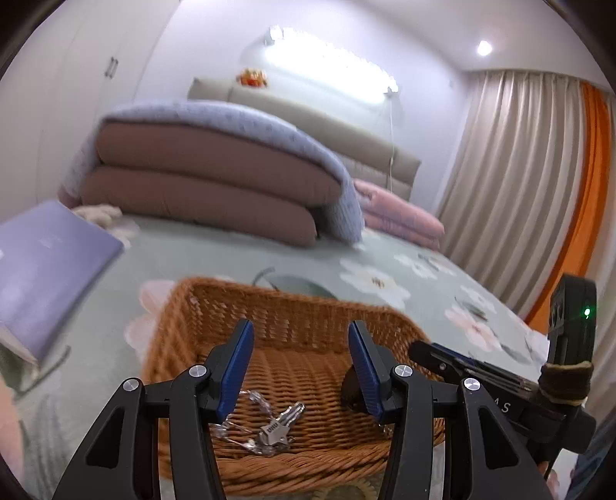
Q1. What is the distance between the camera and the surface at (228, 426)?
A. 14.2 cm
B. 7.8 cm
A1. A

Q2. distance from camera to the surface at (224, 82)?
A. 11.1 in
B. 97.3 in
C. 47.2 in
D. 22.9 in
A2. C

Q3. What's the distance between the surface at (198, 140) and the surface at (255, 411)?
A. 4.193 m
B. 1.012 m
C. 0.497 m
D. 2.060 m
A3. C

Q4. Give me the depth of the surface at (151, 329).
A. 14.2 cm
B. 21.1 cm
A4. B

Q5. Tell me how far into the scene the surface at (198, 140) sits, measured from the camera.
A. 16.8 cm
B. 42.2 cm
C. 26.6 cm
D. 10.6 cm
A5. B

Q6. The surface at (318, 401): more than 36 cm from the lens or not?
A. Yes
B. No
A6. B

